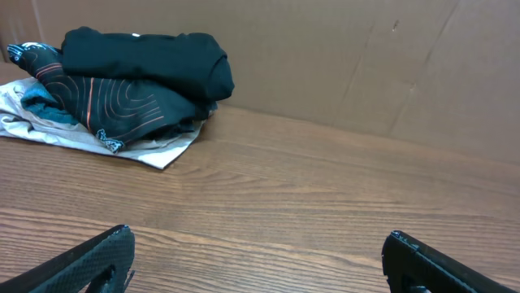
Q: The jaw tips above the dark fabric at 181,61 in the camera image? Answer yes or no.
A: no
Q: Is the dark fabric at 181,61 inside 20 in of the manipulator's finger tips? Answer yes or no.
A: yes
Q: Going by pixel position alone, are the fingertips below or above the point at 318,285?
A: above
